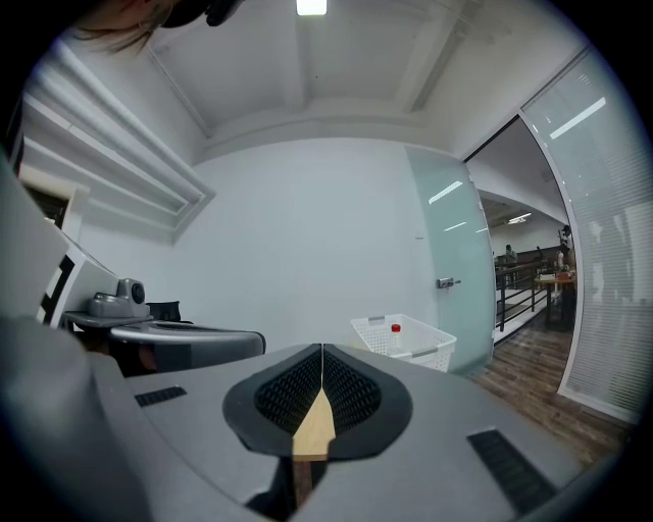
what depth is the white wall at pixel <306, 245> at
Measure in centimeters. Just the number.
118.8
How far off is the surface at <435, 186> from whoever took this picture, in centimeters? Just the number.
119.1
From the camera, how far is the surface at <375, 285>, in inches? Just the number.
46.7
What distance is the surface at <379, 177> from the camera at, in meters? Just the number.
1.261
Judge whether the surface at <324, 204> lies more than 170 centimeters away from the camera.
nope
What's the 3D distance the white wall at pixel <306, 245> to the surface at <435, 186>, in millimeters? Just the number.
1338
